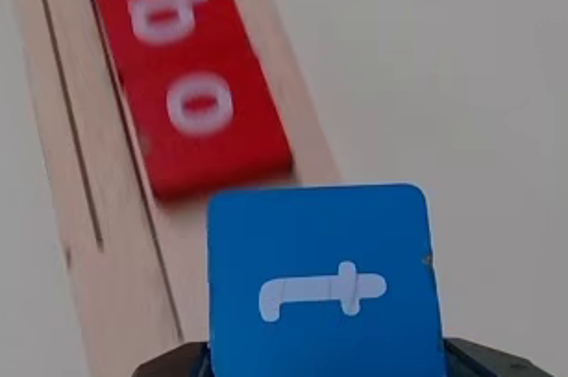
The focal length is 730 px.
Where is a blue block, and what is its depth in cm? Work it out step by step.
Pixel: (322, 279)
Opposite edges: (211, 304), (434, 295)
Size in pixels = sqrt((434 - 211)^2 + (304 - 295)^2) = 223 px
Real size: about 2.9 cm
Distance = focal length * real size / size in pixels = 730 * 2.9 / 223 = 9.5 cm
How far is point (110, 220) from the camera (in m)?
0.17
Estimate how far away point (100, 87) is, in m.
0.18
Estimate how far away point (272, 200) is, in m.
0.10
